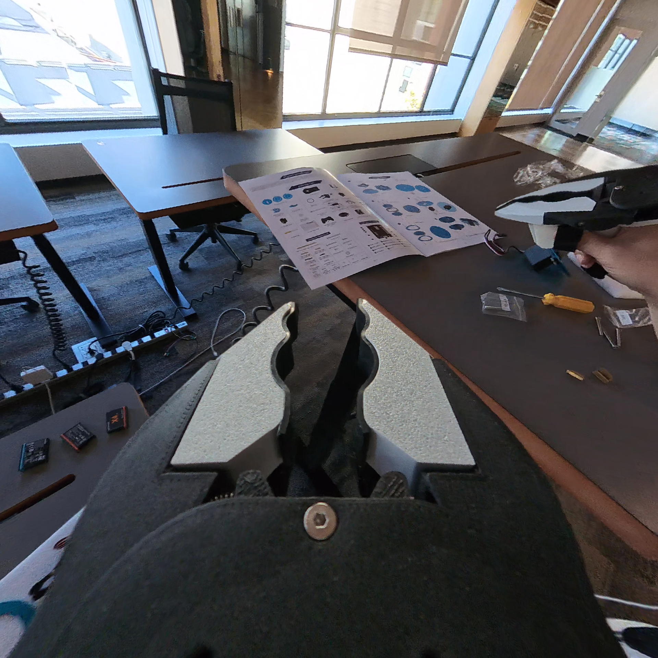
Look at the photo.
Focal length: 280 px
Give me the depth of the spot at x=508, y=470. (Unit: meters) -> 0.06 metres
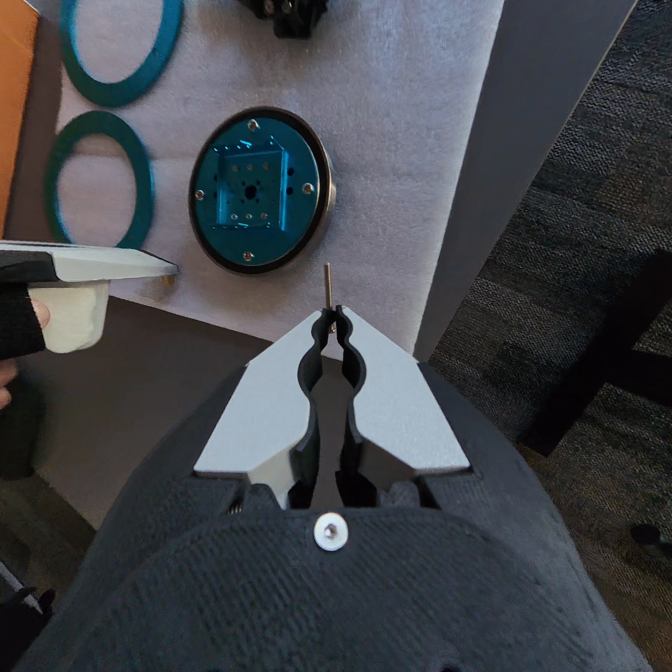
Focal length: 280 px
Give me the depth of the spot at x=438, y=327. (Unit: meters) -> 0.16 metres
